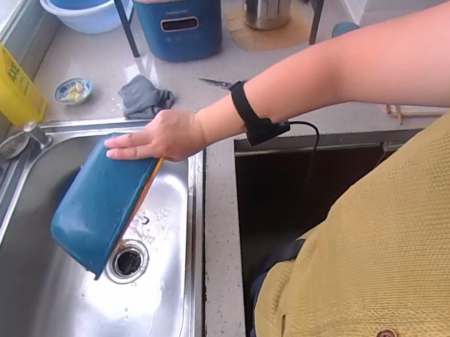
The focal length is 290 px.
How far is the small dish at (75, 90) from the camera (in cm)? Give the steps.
Opposite edges: (54, 91), (92, 91)
Real span ≈ 9.8 cm
Span in pixels = 92 - 54 = 38 px
Distance = focal length * real span / span in pixels = 290 * 9.8 / 38 = 74.8 cm
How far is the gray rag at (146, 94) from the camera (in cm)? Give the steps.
Opposite edges: (120, 96), (175, 97)
Real span ≈ 13.8 cm
Span in pixels = sqrt((175 - 120)^2 + (97 - 96)^2) = 55 px
Distance = focal length * real span / span in pixels = 290 * 13.8 / 55 = 72.8 cm
